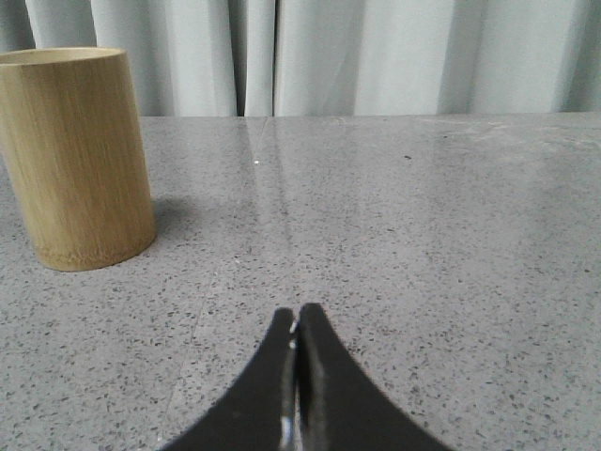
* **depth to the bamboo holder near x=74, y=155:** 27 cm
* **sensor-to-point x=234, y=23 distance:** 64 cm
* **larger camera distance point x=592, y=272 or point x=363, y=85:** point x=363, y=85
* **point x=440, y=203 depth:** 39 cm
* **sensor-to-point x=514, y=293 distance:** 27 cm
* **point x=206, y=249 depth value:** 32 cm
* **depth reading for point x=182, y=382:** 21 cm
